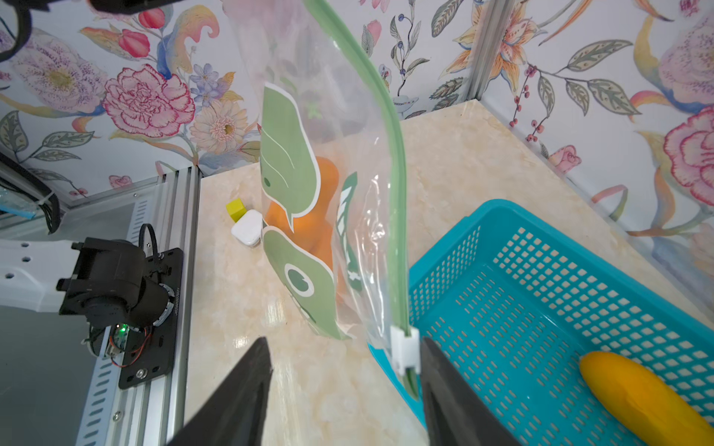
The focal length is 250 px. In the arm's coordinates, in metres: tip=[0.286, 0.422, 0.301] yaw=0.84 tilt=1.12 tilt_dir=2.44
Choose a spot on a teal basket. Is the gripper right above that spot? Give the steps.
Teal basket: pixel (519, 301)
Where the gripper would land: (363, 402)
Error right in the image ≈ 0.229 m
Error up in the image ≈ 0.111 m
Image right, in the arm's axes = (cos(yaw), sin(yaw)) = (cos(0.84), sin(0.84)) = (0.667, 0.745)
Image up, in the arm's axes = (-sin(yaw), cos(yaw)) = (-0.745, 0.667)
Move = error right * image right + error up * image up = 0.229 * (0.667, 0.745) + 0.111 * (-0.745, 0.667) = (0.070, 0.245) m
Target = tip + move = (0.286, 0.422) + (0.070, 0.245) = (0.356, 0.667) m
Distance to move = sqrt(0.070^2 + 0.245^2) = 0.255 m
Lined up (within 0.02 m)? 0.255 >= 0.02, so no
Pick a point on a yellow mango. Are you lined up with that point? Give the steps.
Yellow mango: pixel (633, 394)
Where the gripper would land: (363, 402)
Error right in the image ≈ 0.280 m
Error up in the image ≈ 0.005 m
Image right, in the arm's axes = (cos(yaw), sin(yaw)) = (cos(0.84), sin(0.84)) = (0.667, 0.745)
Image up, in the arm's axes = (-sin(yaw), cos(yaw)) = (-0.745, 0.667)
Move = error right * image right + error up * image up = 0.280 * (0.667, 0.745) + 0.005 * (-0.745, 0.667) = (0.183, 0.212) m
Target = tip + move = (0.286, 0.422) + (0.183, 0.212) = (0.469, 0.634) m
Distance to move = sqrt(0.183^2 + 0.212^2) = 0.280 m
Lined up (within 0.02 m)? 0.280 >= 0.02, so no
